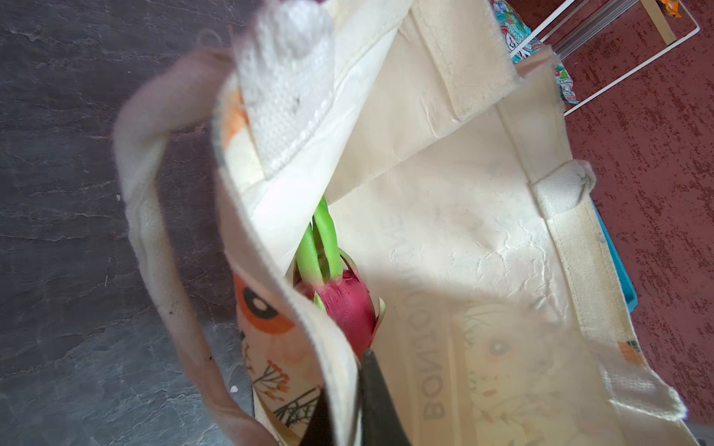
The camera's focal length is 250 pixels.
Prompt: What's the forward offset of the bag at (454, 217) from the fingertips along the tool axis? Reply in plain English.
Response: 6.6 inches more.

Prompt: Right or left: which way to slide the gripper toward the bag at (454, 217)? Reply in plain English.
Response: Going by the photo, right.

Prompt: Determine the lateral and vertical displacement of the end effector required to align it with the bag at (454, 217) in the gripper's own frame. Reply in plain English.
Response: You'd move 4.1 inches right and 0.9 inches down.

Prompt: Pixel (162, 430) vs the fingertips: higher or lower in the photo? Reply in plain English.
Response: Pixel (162, 430) is lower in the photo.

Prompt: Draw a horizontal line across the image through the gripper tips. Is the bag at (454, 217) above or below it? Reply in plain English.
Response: In the image, the bag at (454, 217) is above the gripper tips.

